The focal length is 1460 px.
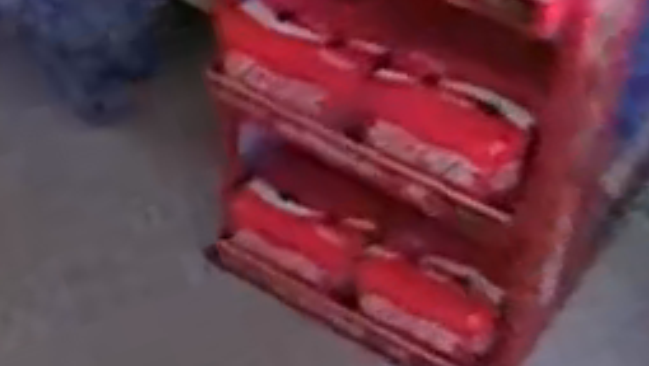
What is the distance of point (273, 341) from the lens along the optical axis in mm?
2088

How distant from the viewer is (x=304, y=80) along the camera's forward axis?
1.714 m

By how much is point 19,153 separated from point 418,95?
84.7 centimetres

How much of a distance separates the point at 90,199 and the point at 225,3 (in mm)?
558

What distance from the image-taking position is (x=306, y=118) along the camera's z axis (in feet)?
5.767

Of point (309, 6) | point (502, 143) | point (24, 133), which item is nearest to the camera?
point (502, 143)

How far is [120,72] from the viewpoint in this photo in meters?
2.081

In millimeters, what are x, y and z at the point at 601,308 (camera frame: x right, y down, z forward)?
(413, 188, 2237)

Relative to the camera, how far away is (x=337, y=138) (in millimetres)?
1745

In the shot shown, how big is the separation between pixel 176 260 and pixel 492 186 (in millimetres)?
705

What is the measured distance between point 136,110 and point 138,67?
0.221 ft

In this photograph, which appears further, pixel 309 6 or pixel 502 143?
pixel 309 6

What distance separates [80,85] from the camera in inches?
83.76

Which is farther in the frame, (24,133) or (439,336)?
(24,133)

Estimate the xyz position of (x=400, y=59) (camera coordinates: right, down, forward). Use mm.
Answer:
(85, -139, 1650)

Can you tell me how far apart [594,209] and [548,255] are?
193mm

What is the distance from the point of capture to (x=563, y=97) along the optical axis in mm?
1504

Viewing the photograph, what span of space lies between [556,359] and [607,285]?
149mm

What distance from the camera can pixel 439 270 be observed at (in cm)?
180.1

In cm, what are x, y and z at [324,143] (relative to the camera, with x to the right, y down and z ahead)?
(0.0, -4.8, 176.3)

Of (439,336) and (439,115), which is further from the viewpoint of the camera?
(439,336)

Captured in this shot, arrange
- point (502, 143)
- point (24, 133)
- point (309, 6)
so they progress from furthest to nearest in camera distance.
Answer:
point (24, 133)
point (309, 6)
point (502, 143)

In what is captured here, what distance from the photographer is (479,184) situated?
1598mm
